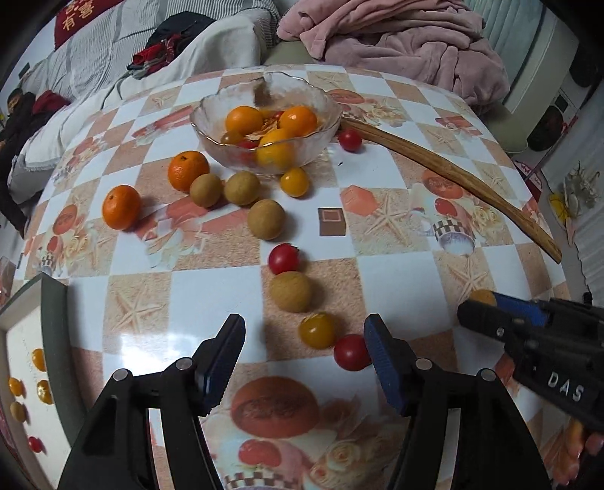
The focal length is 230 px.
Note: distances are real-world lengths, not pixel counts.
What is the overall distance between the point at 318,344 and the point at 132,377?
0.10 meters

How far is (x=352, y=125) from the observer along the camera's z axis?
215 mm

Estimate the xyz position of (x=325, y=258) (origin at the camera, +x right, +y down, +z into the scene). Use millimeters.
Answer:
(15, 1, 158)

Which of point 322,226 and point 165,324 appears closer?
point 165,324

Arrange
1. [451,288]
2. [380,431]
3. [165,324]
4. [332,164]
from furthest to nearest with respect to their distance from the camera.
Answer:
[332,164] > [451,288] > [165,324] > [380,431]

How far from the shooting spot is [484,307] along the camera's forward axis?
10.7 centimetres

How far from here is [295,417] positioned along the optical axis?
0.11 m

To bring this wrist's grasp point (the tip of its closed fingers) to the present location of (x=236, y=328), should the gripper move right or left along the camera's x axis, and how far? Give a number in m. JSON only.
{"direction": "left", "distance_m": 0.031}

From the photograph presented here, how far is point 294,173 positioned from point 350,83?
0.778ft

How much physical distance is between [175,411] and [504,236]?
0.29 metres

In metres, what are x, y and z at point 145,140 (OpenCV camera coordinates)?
(-0.195, -0.144, 0.209)

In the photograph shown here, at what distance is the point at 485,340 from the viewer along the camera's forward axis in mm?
136

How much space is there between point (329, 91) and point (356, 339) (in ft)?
1.00

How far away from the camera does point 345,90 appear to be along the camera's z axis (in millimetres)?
262

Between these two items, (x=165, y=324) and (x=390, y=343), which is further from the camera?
(x=165, y=324)

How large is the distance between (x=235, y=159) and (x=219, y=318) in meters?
0.11

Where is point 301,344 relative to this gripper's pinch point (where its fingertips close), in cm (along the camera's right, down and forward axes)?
(-0.2, 1.8, 0.3)

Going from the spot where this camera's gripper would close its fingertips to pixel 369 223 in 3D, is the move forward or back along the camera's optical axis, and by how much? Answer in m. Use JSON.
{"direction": "forward", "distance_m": 0.041}

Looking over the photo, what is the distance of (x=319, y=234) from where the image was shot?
16.5 cm

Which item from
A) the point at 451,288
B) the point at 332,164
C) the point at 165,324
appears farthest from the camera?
the point at 332,164

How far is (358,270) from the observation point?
155 millimetres

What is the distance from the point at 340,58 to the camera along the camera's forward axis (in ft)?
1.32

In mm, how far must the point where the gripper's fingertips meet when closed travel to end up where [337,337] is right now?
26

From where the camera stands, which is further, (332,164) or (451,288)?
(332,164)

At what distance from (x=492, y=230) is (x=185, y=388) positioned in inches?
10.70

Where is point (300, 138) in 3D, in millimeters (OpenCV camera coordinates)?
(-2, -79, 140)

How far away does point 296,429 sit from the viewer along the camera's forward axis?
0.11 m
